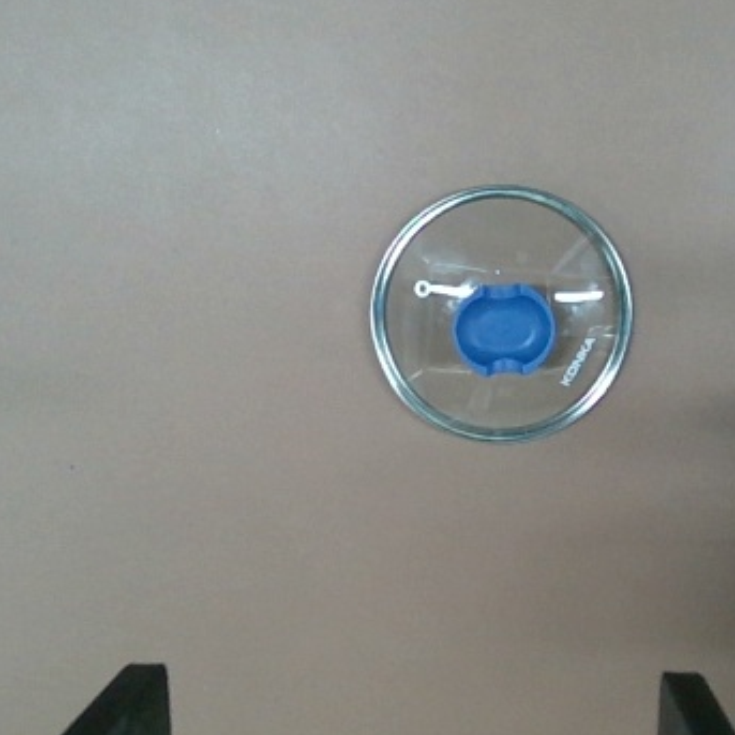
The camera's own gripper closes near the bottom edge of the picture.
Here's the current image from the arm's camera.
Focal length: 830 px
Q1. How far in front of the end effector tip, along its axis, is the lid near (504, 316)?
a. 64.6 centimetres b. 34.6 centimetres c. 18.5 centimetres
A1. b.

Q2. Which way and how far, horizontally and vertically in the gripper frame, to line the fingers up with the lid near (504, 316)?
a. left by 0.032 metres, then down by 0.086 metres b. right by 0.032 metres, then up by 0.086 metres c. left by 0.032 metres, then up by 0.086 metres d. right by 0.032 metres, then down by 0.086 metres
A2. b.

